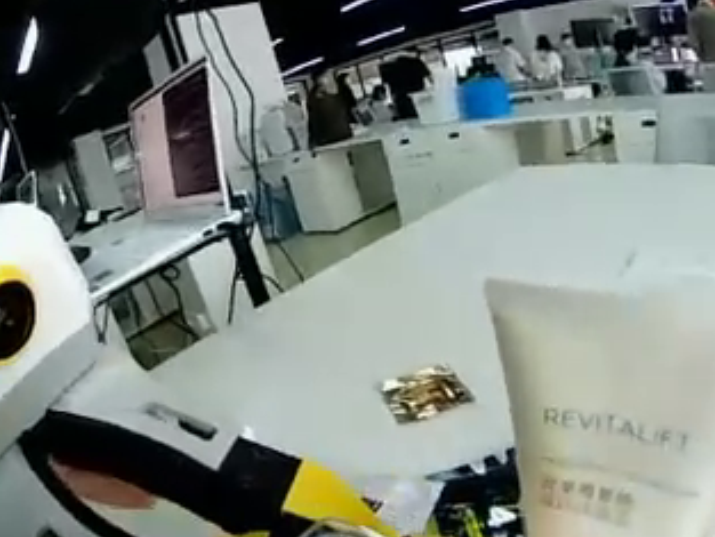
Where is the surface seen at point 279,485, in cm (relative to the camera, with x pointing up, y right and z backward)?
(-6.3, -2.3, -12.8)

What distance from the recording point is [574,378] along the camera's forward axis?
8.4 cm

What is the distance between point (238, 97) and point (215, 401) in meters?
4.255

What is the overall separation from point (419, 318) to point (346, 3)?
543.2 centimetres

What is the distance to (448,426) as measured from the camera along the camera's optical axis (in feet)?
1.097

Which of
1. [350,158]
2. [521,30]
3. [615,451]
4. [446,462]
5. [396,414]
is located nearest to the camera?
[615,451]

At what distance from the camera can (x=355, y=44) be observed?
17.757 ft

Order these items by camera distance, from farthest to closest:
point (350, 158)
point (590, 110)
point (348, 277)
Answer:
1. point (350, 158)
2. point (590, 110)
3. point (348, 277)

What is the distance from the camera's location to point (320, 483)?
0.132 m

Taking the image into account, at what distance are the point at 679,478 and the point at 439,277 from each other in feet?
1.762

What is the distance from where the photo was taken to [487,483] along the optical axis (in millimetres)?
266

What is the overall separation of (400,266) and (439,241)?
103 millimetres

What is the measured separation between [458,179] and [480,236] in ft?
7.236

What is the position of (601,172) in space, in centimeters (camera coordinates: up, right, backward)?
(21.9, 52.5, -93.2)

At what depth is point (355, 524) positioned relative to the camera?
0.397 feet

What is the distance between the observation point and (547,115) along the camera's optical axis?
2330mm

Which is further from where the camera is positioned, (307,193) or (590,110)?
(307,193)

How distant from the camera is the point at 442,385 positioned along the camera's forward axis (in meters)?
0.386

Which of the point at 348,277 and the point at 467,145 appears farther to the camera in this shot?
the point at 467,145

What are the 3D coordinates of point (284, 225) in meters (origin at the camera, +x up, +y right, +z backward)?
(0.378, -0.624, -4.096)

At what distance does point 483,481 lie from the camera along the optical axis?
270 mm

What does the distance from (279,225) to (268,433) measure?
380.1 centimetres

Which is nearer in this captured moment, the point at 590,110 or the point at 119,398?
the point at 119,398
